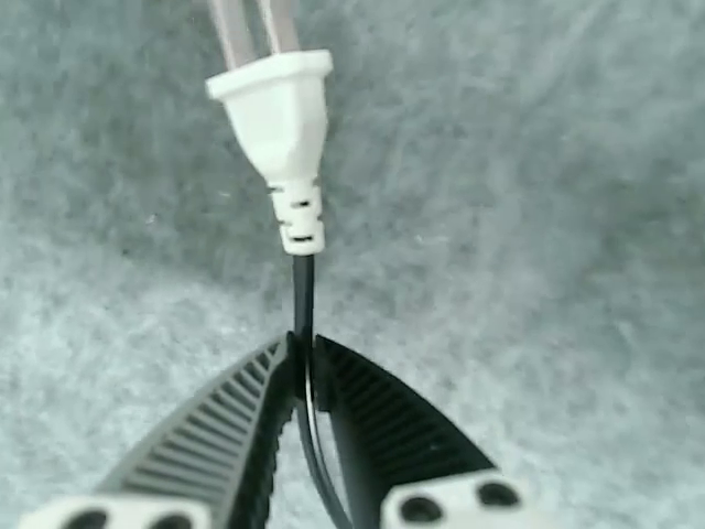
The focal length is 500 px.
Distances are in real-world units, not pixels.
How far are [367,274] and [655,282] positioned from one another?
79 mm

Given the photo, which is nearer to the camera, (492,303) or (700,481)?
(492,303)

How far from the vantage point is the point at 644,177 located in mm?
119

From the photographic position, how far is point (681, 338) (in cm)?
14.5

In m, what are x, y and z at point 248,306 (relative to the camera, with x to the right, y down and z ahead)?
(-0.026, 0.013, 0.142)

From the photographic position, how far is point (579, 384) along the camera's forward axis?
0.148 meters

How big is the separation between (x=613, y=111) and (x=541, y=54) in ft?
0.074

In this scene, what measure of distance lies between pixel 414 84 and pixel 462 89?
0.035ft

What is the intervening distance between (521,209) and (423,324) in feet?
0.123

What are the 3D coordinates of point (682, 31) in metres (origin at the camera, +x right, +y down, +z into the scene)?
(0.071, -0.048, 0.104)

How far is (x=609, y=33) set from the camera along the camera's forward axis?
102mm

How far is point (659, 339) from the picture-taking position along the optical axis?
0.472ft

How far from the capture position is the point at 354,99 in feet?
0.332

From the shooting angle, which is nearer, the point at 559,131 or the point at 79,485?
the point at 559,131

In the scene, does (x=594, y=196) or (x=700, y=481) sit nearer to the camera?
(x=594, y=196)

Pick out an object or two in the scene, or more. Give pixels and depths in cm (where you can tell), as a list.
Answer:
- white two-prong plug [275,110]
- black cord [303,298]
- grey carpet [551,220]: 12.2 cm

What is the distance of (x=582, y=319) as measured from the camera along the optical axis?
0.449 feet

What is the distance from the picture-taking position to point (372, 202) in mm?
112
